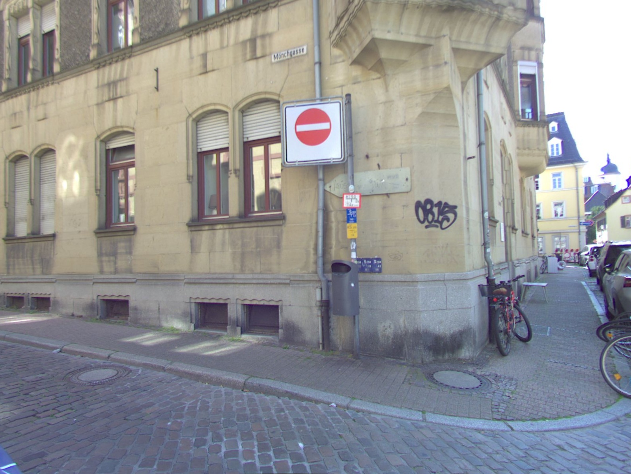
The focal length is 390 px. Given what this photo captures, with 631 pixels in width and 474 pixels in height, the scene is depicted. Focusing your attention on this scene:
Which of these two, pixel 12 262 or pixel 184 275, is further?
pixel 12 262

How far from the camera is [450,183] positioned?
18.0ft

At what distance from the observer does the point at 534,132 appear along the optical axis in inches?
520

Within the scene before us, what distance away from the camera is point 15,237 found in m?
8.64

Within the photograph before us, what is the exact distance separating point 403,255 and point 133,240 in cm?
497

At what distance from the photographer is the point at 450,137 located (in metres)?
5.53

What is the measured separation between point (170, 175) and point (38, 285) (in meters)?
4.31

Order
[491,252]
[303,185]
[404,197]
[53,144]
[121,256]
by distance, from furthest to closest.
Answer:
[303,185] → [53,144] → [121,256] → [491,252] → [404,197]

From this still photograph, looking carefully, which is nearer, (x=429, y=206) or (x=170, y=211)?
(x=429, y=206)

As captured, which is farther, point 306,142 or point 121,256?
point 121,256

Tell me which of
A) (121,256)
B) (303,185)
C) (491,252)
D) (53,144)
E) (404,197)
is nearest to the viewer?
(404,197)

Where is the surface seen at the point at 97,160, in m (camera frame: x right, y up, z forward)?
(-4.46, 1.50, 7.73)

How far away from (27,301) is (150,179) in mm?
4365

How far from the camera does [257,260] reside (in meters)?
6.19

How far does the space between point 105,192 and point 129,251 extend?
1.51 metres

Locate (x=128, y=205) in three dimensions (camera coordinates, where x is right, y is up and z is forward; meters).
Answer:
(-3.79, 0.62, 7.72)

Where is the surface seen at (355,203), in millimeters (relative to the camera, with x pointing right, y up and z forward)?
(531, 438, 5382)

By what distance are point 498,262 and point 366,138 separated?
3.08 m

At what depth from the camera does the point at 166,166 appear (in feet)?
22.8

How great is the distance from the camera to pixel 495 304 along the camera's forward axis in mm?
6660

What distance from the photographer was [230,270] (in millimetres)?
6368

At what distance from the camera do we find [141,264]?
7.20 metres

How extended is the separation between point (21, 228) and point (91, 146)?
3150 mm
